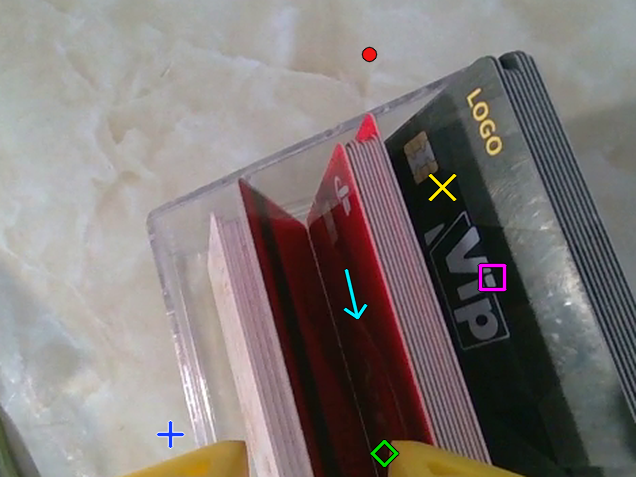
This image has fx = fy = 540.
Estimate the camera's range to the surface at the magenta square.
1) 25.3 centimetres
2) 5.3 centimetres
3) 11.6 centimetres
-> 3) 11.6 centimetres
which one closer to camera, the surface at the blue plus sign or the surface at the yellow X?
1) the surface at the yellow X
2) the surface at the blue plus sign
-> 1) the surface at the yellow X
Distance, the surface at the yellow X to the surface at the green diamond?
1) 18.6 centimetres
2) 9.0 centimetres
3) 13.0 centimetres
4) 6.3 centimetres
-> 4) 6.3 centimetres
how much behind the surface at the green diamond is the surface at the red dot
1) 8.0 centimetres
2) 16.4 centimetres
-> 1) 8.0 centimetres
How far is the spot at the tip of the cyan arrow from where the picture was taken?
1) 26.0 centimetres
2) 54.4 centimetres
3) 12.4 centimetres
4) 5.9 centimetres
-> 3) 12.4 centimetres
